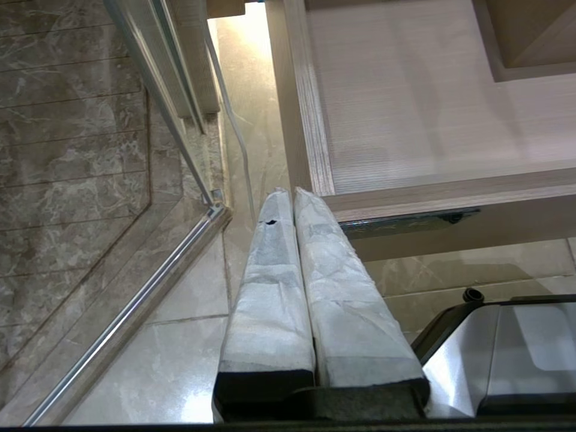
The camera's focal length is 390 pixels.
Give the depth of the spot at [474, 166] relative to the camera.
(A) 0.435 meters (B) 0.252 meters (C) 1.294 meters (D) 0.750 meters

(A) 0.435 meters

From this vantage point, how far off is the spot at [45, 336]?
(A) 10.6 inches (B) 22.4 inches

(B) 22.4 inches

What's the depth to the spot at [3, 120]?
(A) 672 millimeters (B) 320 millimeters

(A) 672 millimeters

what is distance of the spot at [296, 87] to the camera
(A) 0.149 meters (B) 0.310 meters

(B) 0.310 meters

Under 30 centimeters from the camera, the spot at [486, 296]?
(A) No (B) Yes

(A) No

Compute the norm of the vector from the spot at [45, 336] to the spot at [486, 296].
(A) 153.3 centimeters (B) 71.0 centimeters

(B) 71.0 centimeters

